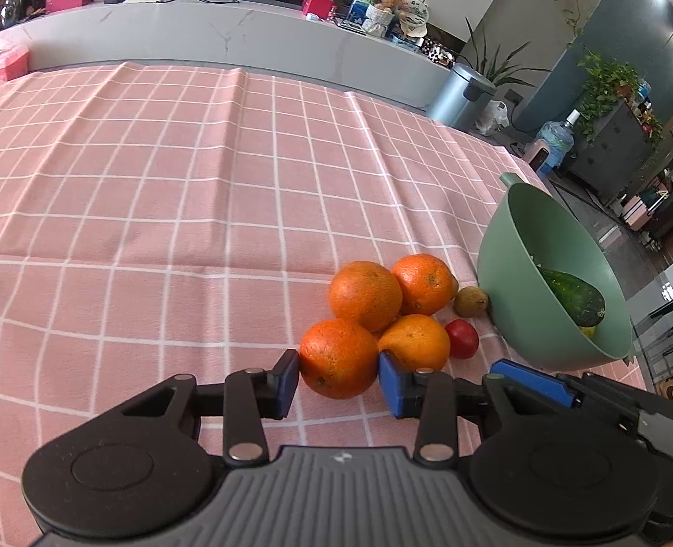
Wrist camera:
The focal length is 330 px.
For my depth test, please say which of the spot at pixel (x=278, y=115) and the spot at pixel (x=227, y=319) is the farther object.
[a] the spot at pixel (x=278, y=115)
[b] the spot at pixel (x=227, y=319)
a
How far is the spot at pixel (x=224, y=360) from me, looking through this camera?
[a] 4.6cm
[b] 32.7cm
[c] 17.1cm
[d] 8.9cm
c
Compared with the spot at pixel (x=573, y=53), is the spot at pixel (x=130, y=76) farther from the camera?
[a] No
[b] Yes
a
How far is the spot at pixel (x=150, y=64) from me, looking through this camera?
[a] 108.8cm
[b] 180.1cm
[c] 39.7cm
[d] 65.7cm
a
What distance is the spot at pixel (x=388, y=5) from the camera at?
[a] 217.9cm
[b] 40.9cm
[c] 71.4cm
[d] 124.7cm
d
